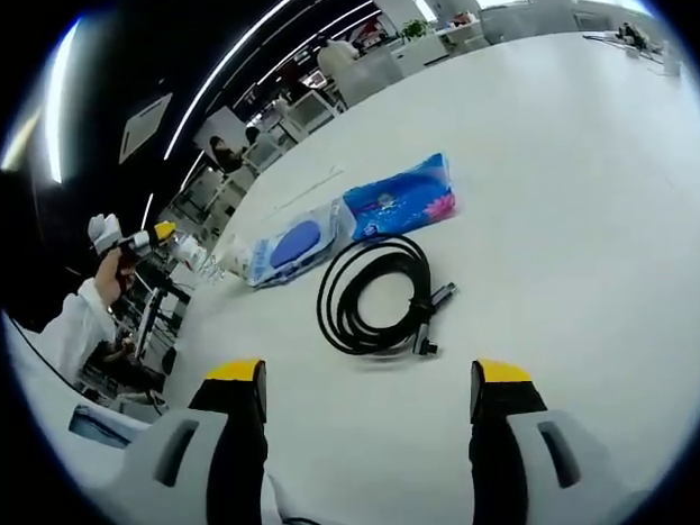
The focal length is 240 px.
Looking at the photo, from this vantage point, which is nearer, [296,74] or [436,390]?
[436,390]

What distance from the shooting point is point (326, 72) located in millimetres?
2106

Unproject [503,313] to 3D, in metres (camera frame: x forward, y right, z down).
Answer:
(0.142, 0.110, 0.037)

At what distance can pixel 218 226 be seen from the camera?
4.510 m

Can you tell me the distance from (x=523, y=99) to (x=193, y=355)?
87.4 centimetres

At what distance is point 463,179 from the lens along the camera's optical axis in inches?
9.40

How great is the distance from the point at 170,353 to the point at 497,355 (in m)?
0.881

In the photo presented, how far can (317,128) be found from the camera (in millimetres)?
2398

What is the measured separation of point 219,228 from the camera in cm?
450.6

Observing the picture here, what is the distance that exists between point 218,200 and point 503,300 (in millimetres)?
5230

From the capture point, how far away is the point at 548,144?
0.579 ft

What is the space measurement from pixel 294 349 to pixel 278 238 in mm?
231

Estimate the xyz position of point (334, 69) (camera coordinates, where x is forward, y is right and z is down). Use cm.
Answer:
(200.2, -21.3, -216.0)

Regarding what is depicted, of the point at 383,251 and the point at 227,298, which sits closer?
the point at 383,251

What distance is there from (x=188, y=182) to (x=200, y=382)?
18.417 ft

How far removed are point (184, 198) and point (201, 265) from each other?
5.518 meters

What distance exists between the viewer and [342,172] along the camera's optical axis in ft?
1.505

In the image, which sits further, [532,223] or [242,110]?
[242,110]

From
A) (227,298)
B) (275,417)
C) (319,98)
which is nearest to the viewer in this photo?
(275,417)

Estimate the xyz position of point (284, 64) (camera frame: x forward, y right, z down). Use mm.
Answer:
(2419, -989, -2816)

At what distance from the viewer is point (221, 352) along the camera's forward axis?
0.373 m

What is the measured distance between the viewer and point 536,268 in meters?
0.139

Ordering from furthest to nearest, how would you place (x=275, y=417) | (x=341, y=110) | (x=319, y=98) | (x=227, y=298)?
(x=341, y=110) → (x=319, y=98) → (x=227, y=298) → (x=275, y=417)
